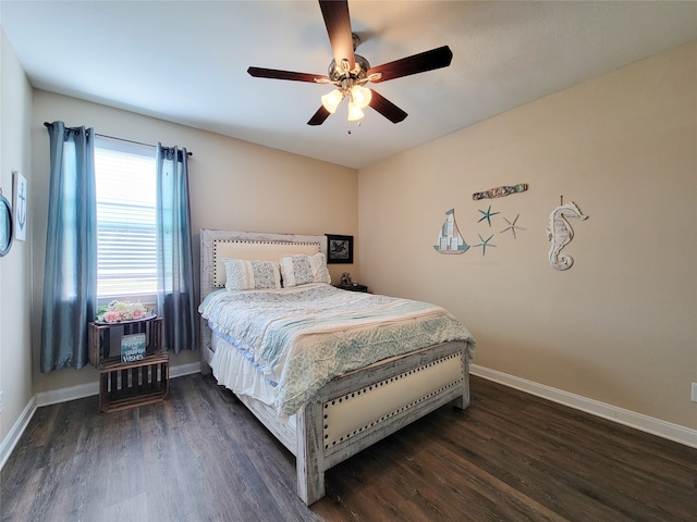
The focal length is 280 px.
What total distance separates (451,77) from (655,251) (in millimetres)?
2036

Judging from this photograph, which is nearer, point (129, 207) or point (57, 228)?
point (57, 228)

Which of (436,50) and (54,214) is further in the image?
(54,214)

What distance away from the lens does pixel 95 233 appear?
260cm

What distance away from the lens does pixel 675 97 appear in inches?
79.4

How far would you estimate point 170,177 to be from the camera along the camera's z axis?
3.03m

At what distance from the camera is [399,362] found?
1.87m

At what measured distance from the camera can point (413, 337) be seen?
6.45ft

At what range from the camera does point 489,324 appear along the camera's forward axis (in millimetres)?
3072

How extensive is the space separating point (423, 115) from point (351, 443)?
300 centimetres

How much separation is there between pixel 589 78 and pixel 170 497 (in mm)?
4137

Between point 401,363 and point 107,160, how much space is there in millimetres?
3323

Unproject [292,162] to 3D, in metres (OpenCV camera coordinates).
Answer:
(-0.80, -1.41, 4.05)

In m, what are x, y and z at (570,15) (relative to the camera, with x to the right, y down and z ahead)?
(1.37, -1.52, 1.75)

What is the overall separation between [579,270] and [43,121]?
16.0 ft

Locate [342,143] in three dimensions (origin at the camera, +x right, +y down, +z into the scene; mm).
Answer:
(-78, -1530, 3672)

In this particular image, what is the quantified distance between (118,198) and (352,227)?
9.97ft

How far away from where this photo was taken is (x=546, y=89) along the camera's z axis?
99.1 inches

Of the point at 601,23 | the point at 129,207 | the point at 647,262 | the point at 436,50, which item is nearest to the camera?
the point at 436,50

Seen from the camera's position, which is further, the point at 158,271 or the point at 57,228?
the point at 158,271

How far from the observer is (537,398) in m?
2.62

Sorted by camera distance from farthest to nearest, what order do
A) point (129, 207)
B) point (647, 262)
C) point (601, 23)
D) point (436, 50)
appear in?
point (129, 207) → point (647, 262) → point (601, 23) → point (436, 50)

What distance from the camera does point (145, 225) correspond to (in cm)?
296
